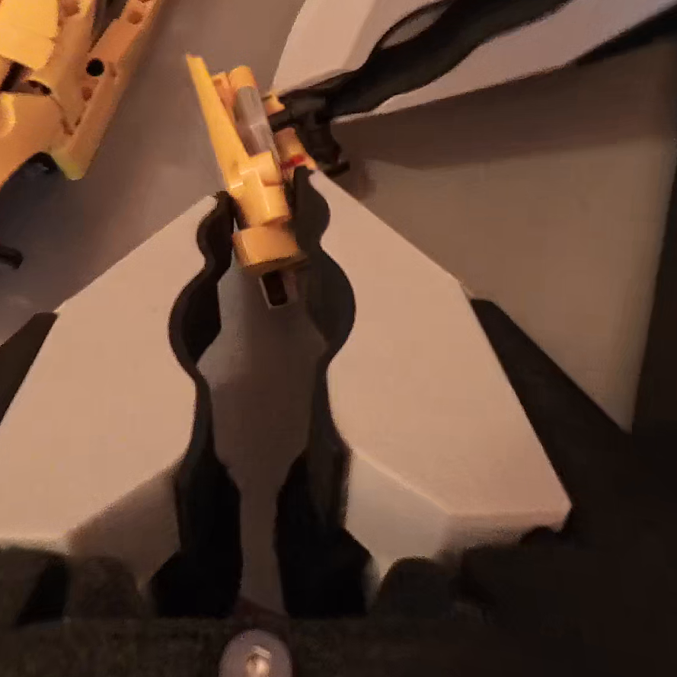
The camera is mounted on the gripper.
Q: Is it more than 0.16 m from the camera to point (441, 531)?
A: No.
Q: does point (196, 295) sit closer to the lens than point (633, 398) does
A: Yes.
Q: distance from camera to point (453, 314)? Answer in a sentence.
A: It's about 0.096 m away.
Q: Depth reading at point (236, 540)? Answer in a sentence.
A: It's about 0.154 m away.
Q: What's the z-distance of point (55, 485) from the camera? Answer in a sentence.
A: The depth is 0.068 m.
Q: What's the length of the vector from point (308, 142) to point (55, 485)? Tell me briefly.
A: Roughly 0.107 m.
